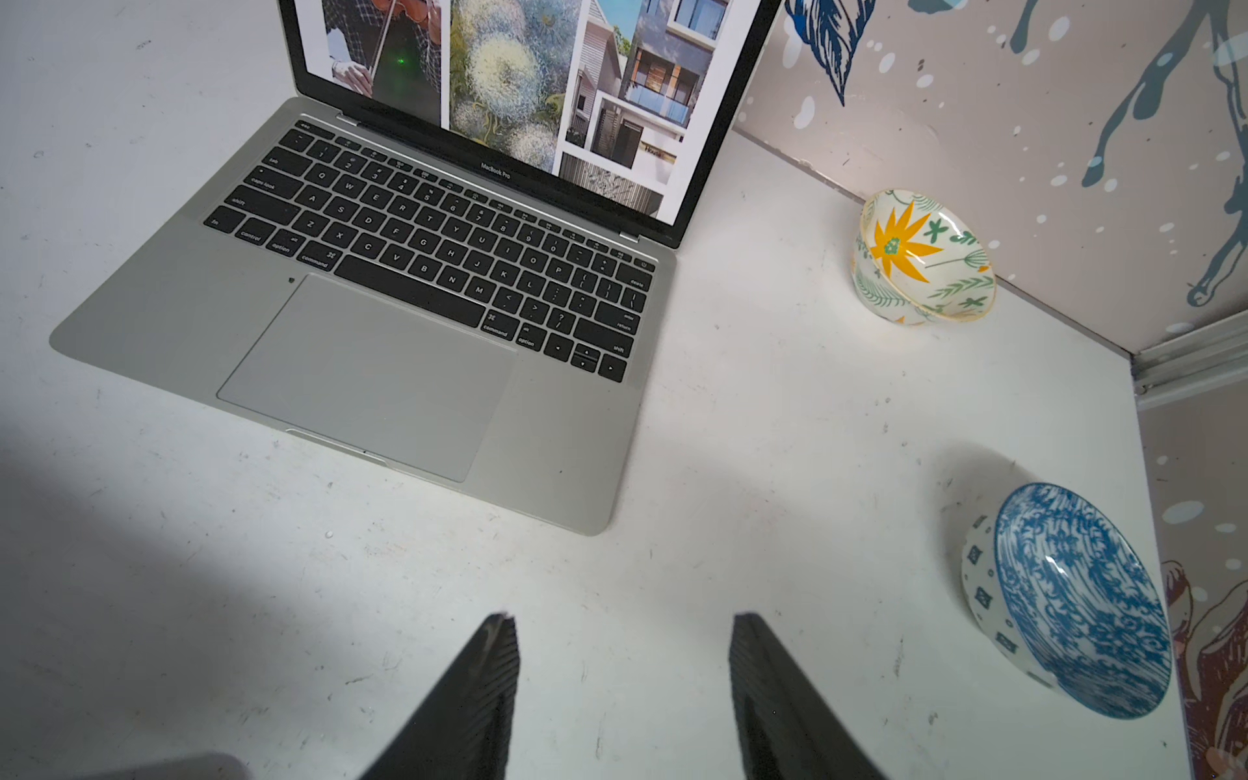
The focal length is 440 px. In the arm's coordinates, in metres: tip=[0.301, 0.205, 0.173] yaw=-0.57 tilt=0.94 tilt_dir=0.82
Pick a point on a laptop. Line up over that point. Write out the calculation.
Laptop: at (405, 288)
Going straight down, the gripper lands at: (553, 622)
Gap right in the image ≈ -0.112 m
Gap up in the image ≈ 0.182 m
Image right, in the arm's axes = (cos(yaw), sin(yaw)) = (cos(-0.57), sin(-0.57)) = (0.842, -0.540)
Image up, in the arm's axes = (-sin(yaw), cos(yaw)) = (0.540, 0.842)
Move = gap right × image right + gap up × image up = -0.112 × (0.842, -0.540) + 0.182 × (0.540, 0.842) = (0.004, 0.214) m
Target = tip + move = (0.301, 0.205) + (0.004, 0.214) = (0.305, 0.419) m
Length of the move = √(0.004² + 0.214²) = 0.214 m
Lined up to begin with (within 0.02 m)? 0.214 ≥ 0.02, so no
